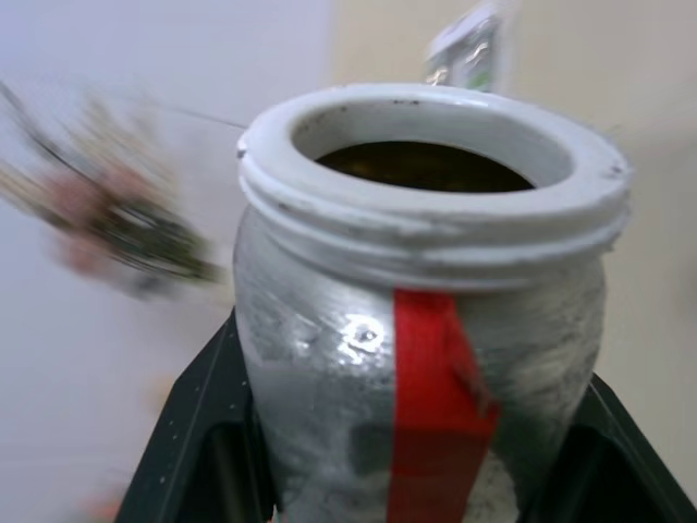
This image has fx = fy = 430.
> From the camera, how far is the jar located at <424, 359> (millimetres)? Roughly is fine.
55
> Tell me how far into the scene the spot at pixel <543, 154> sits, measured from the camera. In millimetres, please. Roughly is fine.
61
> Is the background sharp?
No, it's blurry.
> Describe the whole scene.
An open jar with a white rim, a silver body and a red strip down its front fills much of the view, with black gripper parts on either side. Behind it are pale surfaces, with a blurry bunch of what looks like dried flowers on the left. A small shiny, pale item is partly visible behind the rim.
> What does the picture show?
A silver-painted jar with a white rim and a red stripe sits between dark gripper fingers.
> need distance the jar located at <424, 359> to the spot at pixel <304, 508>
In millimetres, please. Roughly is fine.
30
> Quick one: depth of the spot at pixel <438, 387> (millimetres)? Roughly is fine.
55
